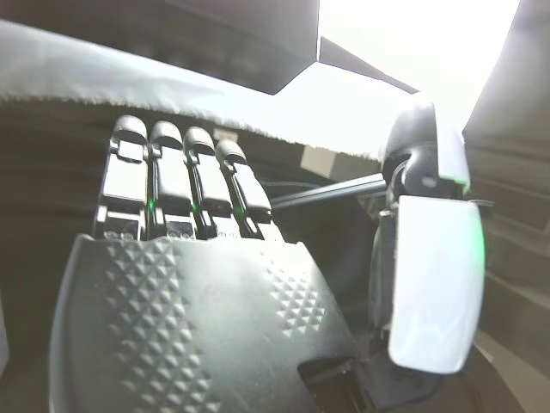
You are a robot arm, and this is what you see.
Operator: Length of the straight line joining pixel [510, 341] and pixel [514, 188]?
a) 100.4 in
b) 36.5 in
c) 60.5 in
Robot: b)
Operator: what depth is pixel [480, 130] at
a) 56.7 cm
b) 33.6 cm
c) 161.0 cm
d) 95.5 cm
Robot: c)
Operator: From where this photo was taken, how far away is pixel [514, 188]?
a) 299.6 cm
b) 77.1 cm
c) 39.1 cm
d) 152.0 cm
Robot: d)
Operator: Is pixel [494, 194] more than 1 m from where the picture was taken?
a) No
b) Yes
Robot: b)
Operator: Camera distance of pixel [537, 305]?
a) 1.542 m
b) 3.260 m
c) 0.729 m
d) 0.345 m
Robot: a)
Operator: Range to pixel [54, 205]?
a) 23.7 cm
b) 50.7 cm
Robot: b)
